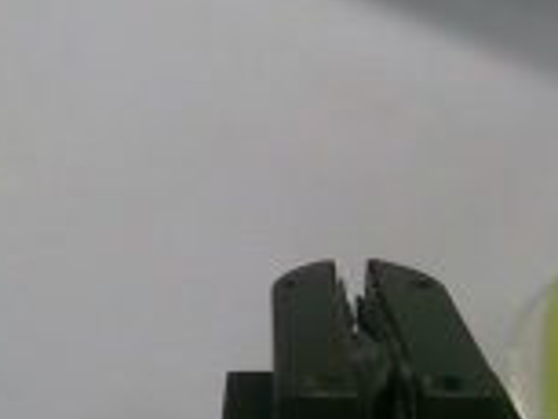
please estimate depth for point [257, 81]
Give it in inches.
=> roughly 8.8 in
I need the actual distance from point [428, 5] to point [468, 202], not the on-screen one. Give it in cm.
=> roughly 6.8 cm
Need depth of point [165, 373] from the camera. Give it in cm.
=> roughly 17.9 cm
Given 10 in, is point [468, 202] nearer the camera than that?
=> yes
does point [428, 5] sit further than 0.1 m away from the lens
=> yes
